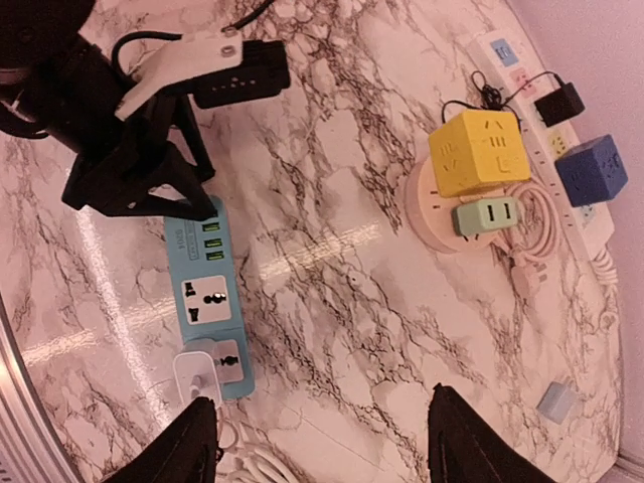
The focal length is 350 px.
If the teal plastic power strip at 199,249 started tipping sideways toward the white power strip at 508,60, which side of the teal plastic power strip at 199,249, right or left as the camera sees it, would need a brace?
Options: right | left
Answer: right
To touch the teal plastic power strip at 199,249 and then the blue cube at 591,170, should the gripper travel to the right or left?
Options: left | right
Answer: right
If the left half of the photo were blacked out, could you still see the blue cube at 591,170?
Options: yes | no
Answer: yes
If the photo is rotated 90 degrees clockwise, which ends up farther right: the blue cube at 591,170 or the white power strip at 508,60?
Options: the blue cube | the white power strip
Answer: the white power strip
